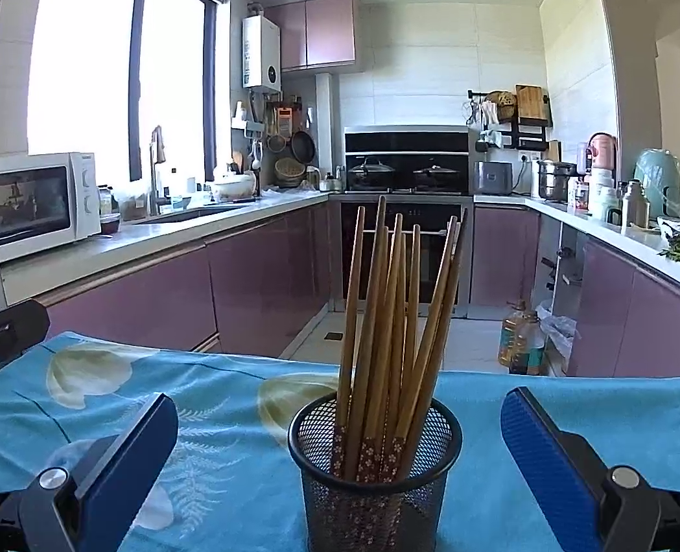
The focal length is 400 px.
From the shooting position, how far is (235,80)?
2.28 meters

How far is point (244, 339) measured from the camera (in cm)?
149.3

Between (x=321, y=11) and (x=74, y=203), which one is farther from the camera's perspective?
(x=321, y=11)

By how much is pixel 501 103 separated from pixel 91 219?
2630mm

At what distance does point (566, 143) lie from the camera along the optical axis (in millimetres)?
2185

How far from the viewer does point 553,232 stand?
1.73 meters

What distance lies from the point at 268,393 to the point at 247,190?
6.519 ft

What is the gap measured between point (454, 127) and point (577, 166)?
1054 mm

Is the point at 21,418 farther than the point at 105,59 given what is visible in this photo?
No

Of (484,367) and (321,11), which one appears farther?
(321,11)

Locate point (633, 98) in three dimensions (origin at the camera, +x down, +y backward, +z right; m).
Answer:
(-0.813, -1.300, 1.326)

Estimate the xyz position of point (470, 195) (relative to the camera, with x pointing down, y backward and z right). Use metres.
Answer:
(-0.484, -2.280, 0.789)

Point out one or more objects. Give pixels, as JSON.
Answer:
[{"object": "black mesh cup", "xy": [377, 505]}]

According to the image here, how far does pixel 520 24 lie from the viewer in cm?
233.0

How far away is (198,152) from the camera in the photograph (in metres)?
2.29

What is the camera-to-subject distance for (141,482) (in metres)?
0.08

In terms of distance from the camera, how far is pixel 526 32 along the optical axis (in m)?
2.34

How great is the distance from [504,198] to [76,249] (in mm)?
2198
